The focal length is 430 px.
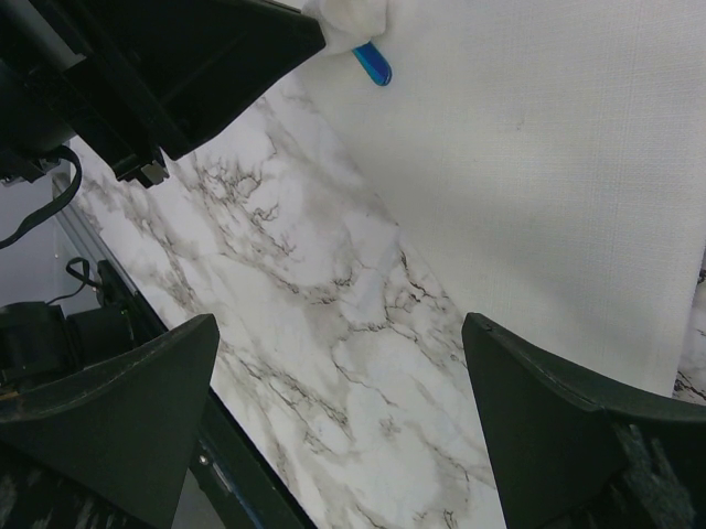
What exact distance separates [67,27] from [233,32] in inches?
2.39

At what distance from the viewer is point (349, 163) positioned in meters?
0.249

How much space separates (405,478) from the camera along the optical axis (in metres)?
0.267

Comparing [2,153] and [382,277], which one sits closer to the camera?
[2,153]

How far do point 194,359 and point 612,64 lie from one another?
17.5cm

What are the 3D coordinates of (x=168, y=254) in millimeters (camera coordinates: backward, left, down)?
(-429, 187, -13)

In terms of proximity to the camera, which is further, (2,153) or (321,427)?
(321,427)

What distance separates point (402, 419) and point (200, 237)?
23.6cm

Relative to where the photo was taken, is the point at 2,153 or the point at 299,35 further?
the point at 299,35

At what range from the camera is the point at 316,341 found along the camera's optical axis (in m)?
0.300

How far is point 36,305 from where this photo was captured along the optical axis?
44.1 cm

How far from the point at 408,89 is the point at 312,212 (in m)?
0.099

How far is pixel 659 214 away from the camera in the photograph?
154 mm

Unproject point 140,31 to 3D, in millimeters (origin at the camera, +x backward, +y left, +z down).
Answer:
(-155, 78, -85)

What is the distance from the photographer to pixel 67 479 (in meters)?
0.073

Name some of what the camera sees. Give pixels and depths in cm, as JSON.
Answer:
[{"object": "spoon", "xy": [373, 63], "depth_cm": 21.7}]

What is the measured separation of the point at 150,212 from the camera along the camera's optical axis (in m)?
0.439

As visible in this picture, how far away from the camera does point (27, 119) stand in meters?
0.144
